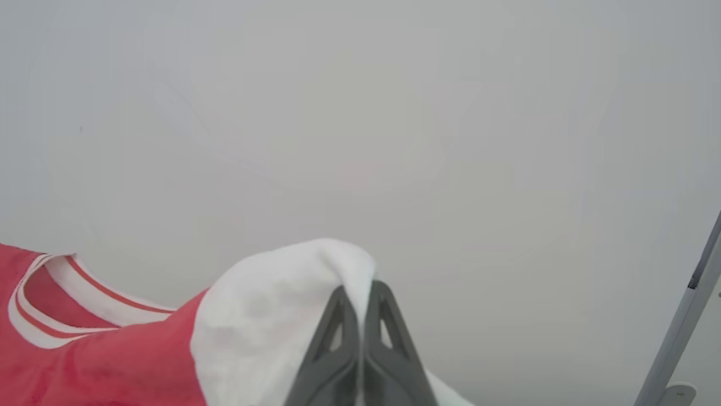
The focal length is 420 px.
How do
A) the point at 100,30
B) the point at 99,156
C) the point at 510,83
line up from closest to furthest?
1. the point at 510,83
2. the point at 100,30
3. the point at 99,156

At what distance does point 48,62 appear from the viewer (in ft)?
1.715

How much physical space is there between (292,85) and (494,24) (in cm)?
21.8

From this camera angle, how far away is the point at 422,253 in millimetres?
546

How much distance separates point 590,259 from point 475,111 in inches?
9.14

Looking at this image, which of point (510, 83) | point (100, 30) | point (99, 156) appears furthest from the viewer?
point (99, 156)

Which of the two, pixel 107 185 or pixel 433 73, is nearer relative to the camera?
pixel 433 73

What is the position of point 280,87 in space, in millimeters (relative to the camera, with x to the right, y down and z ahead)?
(-90, -130, 477)

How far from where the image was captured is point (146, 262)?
2.183ft

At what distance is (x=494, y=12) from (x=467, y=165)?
6.17 inches

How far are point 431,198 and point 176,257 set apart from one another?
1.334 ft

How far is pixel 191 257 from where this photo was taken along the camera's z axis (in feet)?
2.087

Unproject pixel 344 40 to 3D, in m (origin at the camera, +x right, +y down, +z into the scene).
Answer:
(-0.016, -0.167, 0.441)

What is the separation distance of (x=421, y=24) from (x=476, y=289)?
0.335m

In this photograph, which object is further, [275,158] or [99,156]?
[99,156]

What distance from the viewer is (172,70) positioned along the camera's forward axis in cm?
49.3

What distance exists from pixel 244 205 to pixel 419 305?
0.280 meters

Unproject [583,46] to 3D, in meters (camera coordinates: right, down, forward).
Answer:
(0.210, -0.147, 0.401)

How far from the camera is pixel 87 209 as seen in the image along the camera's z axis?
25.06 inches

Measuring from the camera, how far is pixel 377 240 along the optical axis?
1.800 ft

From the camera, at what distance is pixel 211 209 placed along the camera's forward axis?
58.1cm

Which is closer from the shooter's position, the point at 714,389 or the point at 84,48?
the point at 84,48

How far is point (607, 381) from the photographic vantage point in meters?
0.588
